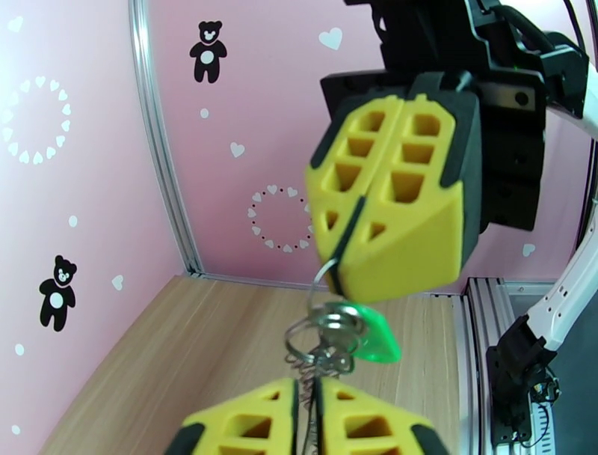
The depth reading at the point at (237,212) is 0.753 meters.
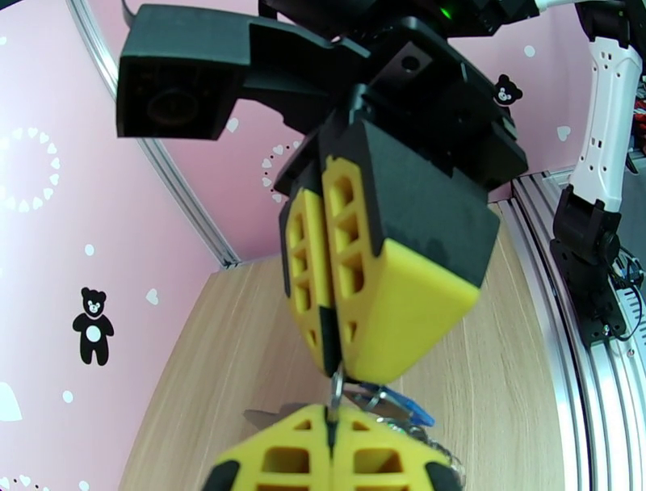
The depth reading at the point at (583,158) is 0.290 meters.
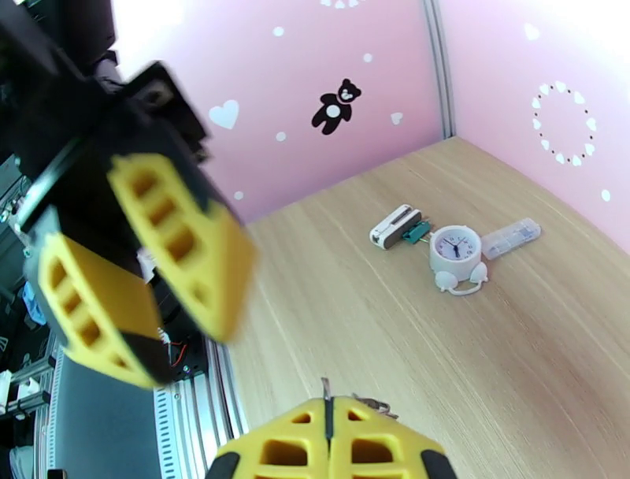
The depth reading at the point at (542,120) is 0.528 meters.
